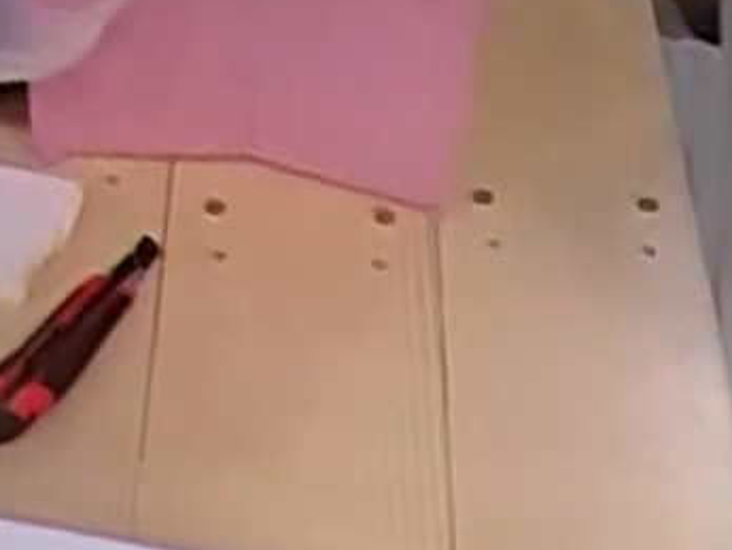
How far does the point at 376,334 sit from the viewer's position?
0.952 meters

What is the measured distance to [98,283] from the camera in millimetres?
930

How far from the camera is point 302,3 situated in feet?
2.833

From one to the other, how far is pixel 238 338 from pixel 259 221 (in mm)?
87

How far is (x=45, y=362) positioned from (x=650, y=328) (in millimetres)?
354

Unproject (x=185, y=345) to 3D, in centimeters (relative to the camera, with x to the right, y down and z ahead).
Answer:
(-9.9, 3.9, 91.1)

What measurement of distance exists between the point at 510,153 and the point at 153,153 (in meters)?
0.213

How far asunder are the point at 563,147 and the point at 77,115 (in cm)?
29.3

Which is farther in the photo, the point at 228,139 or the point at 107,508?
the point at 228,139

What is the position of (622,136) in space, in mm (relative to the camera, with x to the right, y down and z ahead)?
(158, -85, 1030)

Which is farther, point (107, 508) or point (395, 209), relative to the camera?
point (395, 209)

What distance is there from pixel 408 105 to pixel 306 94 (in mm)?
57

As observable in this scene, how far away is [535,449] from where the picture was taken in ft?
3.133

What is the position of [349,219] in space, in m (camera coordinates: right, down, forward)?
(-0.010, -0.033, 0.994)

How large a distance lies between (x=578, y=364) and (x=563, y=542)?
0.348ft

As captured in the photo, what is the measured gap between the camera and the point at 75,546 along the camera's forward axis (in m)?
0.758

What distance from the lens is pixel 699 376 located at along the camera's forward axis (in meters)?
0.944

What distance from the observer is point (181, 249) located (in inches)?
37.95

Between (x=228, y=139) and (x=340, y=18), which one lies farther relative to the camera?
(x=228, y=139)

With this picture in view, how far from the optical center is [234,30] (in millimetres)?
896

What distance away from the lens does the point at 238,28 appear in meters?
0.892
